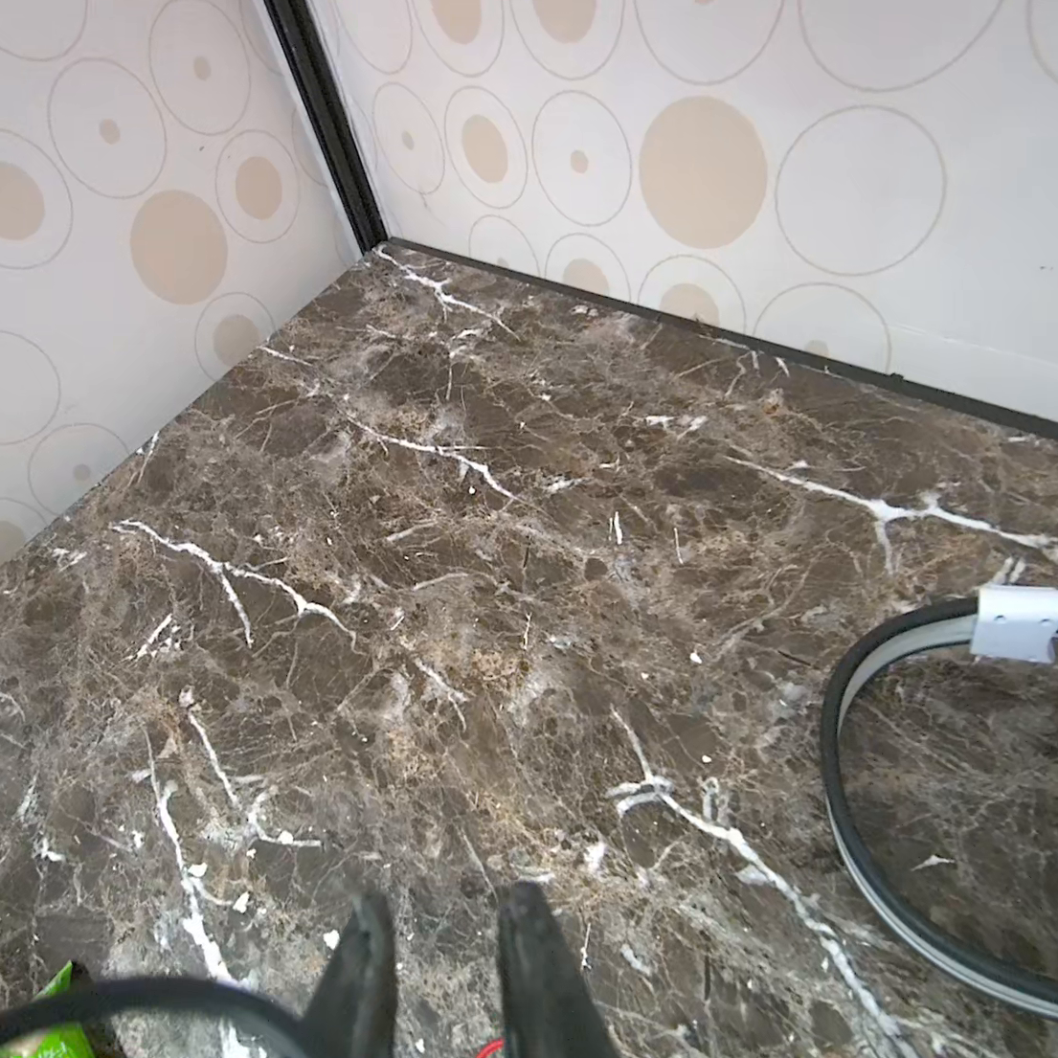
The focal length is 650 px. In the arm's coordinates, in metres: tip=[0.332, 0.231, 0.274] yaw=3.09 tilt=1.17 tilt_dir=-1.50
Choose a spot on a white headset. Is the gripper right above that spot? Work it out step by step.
White headset: at (1023, 626)
Going straight down, the gripper lands at: (600, 1046)
Gap right in the image ≈ 0.221 m
Gap up in the image ≈ 0.141 m
Image right, in the arm's axes = (cos(yaw), sin(yaw)) = (cos(3.09), sin(3.09)) = (-0.999, 0.052)
Image up, in the arm's axes = (-sin(yaw), cos(yaw)) = (-0.052, -0.999)
Move = gap right × image right + gap up × image up = 0.221 × (-0.999, 0.052) + 0.141 × (-0.052, -0.999) = (-0.228, -0.129) m
Target = tip + move = (0.332, 0.231) + (-0.228, -0.129) = (0.104, 0.102) m
Distance to move = √((-0.228)² + (-0.129)²) = 0.262 m
Lined up (within 0.02 m)? 0.262 ≥ 0.02, so no
